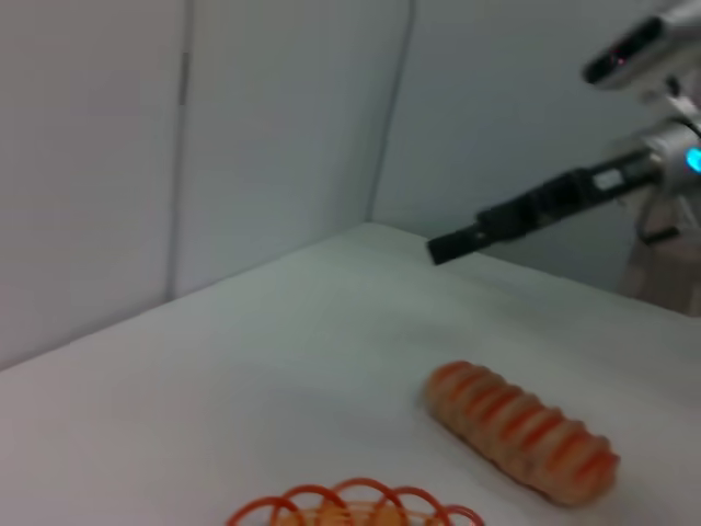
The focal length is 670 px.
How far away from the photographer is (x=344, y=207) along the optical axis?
860 millimetres

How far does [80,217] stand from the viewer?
0.49 m

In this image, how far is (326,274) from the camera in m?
0.72

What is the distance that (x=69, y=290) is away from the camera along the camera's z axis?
1.649ft

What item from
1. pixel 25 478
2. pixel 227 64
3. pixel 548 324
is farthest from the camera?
pixel 548 324

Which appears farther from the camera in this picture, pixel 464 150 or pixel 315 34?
pixel 464 150

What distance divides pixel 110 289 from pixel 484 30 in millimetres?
570

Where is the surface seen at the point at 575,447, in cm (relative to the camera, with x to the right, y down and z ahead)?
(14.5, 11.3, 41.9)

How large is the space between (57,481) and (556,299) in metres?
0.56

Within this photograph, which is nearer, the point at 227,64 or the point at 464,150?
the point at 227,64

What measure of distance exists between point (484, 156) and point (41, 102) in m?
0.59

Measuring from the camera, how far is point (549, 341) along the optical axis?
0.65m

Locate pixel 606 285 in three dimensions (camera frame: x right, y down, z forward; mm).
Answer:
(338, 25, 863)

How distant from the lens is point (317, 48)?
684 mm

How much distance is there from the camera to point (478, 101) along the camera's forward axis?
867mm

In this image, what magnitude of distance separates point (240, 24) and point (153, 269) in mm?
221

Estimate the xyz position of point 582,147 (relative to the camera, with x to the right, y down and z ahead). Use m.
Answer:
(0.294, -0.147, 0.829)

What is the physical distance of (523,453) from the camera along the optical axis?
0.42m

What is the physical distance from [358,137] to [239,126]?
9.81 inches

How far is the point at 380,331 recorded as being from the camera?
2.006ft

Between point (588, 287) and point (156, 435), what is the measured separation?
58.4cm

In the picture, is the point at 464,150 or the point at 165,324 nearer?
the point at 165,324

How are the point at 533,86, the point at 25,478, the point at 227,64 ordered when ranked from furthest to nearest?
the point at 533,86 → the point at 227,64 → the point at 25,478
